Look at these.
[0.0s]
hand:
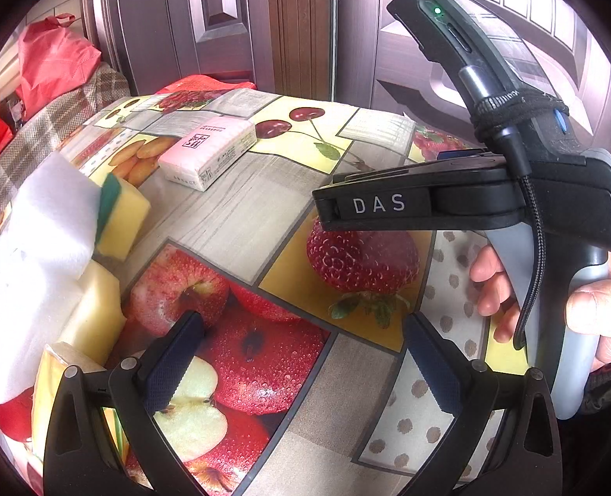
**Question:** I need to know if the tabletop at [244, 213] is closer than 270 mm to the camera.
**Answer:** Yes

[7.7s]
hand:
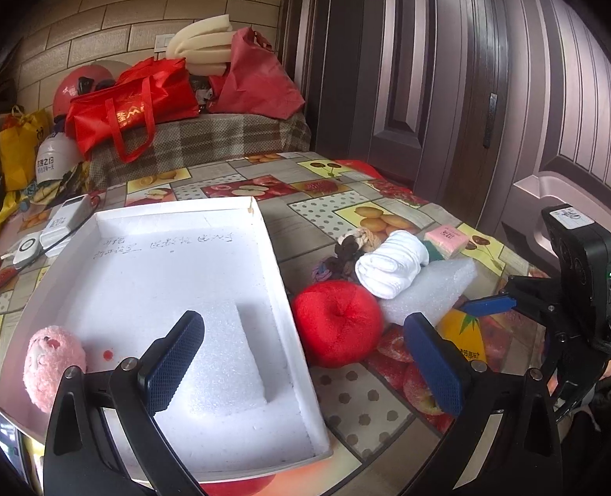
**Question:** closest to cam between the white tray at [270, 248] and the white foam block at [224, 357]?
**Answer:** The white foam block

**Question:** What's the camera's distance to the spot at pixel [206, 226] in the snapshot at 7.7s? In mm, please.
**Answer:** Around 303 mm

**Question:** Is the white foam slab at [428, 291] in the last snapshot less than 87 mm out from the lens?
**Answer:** No

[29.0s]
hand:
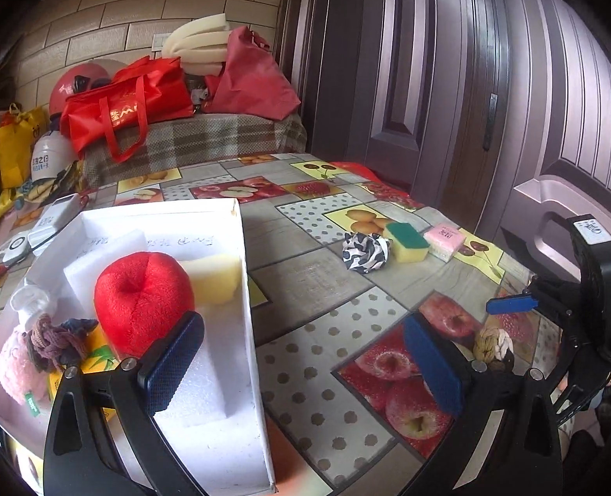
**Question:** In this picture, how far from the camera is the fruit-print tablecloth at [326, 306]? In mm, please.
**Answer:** Around 212 mm

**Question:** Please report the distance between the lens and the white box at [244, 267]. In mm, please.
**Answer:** Around 180 mm

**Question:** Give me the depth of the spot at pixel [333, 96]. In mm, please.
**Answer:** Around 749 mm

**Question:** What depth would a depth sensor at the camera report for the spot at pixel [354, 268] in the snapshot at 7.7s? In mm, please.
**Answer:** Around 198 mm

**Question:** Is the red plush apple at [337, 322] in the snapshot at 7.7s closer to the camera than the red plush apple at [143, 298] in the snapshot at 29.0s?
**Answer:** No

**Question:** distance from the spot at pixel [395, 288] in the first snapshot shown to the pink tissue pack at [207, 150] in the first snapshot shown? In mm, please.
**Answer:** Around 156 mm

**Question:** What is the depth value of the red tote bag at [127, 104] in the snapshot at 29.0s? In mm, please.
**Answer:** Around 411 mm

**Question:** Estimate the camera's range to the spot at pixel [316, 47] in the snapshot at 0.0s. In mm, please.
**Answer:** Around 294 mm

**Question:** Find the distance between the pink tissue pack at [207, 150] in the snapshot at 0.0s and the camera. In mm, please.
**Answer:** Around 156 mm

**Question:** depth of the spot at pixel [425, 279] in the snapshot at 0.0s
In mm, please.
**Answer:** Around 124 mm

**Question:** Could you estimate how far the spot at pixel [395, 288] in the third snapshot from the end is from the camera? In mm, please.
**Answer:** Around 122 mm

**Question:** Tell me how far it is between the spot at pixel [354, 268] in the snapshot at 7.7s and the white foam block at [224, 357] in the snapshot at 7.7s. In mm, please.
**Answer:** Around 123 mm

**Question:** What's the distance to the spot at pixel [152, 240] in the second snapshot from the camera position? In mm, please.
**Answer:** Around 268 mm

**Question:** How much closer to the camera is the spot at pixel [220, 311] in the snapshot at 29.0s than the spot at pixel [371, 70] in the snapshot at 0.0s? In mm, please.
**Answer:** 199 mm

